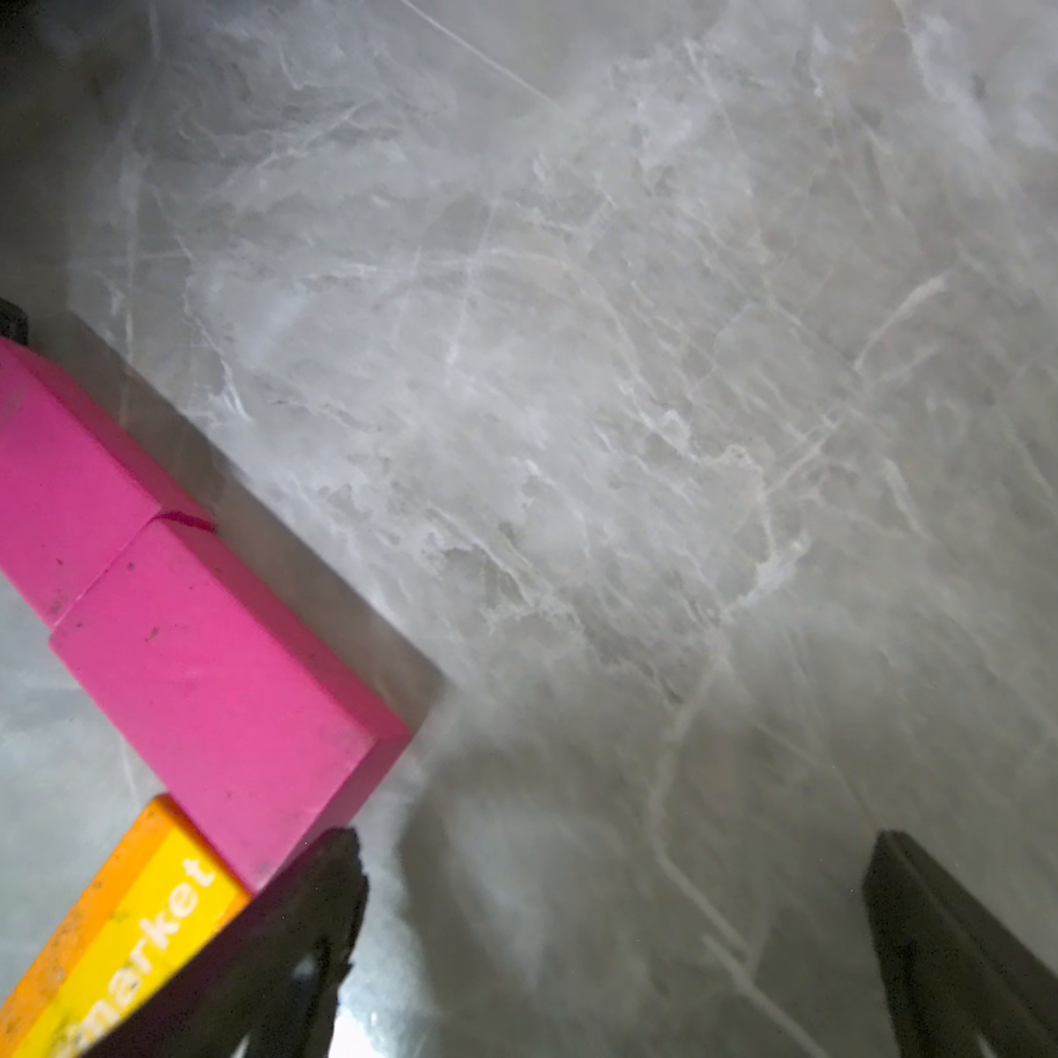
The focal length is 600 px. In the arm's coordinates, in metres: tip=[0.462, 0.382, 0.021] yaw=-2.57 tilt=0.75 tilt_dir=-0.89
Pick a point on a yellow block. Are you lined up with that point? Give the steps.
Yellow block: at (132, 945)
Going straight down, the gripper lands at: (622, 855)
Offset right in the image ~ -0.076 m
Offset up in the image ~ -0.012 m
Image right, in the arm's axes = (cos(yaw), sin(yaw)) = (cos(-2.57), sin(-2.57)) = (-0.841, -0.541)
Image up, in the arm's axes = (-sin(yaw), cos(yaw)) = (0.541, -0.841)
Move = offset right * image right + offset up * image up = -0.076 * (-0.841, -0.541) + (-0.012) * (0.541, -0.841) = (0.057, 0.051) m
New position = tip + move = (0.462, 0.382) + (0.057, 0.051) = (0.519, 0.433) m
Distance to move = sqrt(0.057**2 + 0.051**2) = 0.076 m
Lined up (within 0.02 m)? 0.076 >= 0.02, so no
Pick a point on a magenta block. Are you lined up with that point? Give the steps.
Magenta block: at (167, 597)
Going straight down, the gripper lands at: (622, 855)
Offset right in the image ~ -0.080 m
Offset up in the image ~ 0.040 m
Image right, in the arm's axes = (cos(yaw), sin(yaw)) = (cos(-2.57), sin(-2.57)) = (-0.841, -0.541)
Image up, in the arm's axes = (-sin(yaw), cos(yaw)) = (0.541, -0.841)
Move = offset right * image right + offset up * image up = -0.080 * (-0.841, -0.541) + 0.040 * (0.541, -0.841) = (0.089, 0.010) m
New position = tip + move = (0.462, 0.382) + (0.089, 0.010) = (0.551, 0.392) m
Distance to move = sqrt(0.089**2 + 0.010**2) = 0.090 m
Lined up (within 0.02 m)? 0.090 >= 0.02, so no
